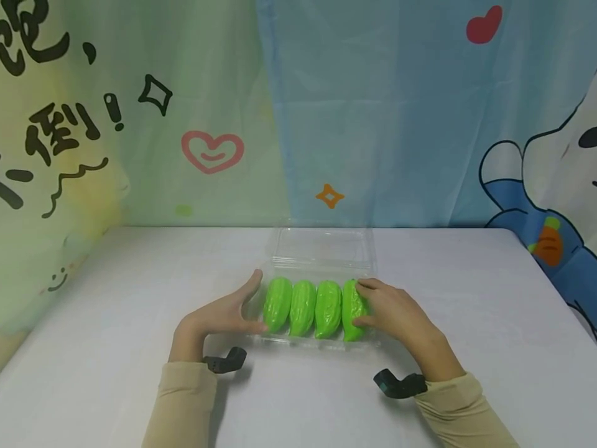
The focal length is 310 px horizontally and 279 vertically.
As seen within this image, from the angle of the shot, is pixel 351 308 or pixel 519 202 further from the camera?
pixel 519 202

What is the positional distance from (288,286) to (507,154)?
509 mm

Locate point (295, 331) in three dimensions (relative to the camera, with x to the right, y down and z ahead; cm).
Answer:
(-0.6, 19.9, 51.1)

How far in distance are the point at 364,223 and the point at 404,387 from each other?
40.3 centimetres

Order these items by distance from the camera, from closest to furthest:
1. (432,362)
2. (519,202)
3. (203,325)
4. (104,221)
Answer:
(432,362) < (203,325) < (519,202) < (104,221)

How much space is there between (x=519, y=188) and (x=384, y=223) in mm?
270

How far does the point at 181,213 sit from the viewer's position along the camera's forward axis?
76.5 cm

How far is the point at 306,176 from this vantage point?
2.169 ft

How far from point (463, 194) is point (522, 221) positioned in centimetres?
12.6

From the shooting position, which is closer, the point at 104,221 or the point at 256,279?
the point at 256,279

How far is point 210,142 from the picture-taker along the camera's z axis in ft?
1.971

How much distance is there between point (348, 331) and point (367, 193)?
32.5 cm

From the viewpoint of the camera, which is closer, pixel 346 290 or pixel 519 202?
pixel 346 290

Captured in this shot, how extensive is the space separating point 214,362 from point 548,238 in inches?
29.08

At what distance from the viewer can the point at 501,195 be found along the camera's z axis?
69.3 cm

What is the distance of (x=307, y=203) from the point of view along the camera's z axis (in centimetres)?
71.7

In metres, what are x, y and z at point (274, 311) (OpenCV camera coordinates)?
(-0.041, 0.168, 0.530)

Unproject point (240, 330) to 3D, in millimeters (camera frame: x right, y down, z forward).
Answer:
(-90, 183, 471)

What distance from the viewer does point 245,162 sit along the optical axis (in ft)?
2.123

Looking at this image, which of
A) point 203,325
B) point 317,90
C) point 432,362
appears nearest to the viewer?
point 432,362

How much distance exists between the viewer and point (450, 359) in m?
0.391

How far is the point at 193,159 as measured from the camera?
24.74 inches

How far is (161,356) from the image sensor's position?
512mm
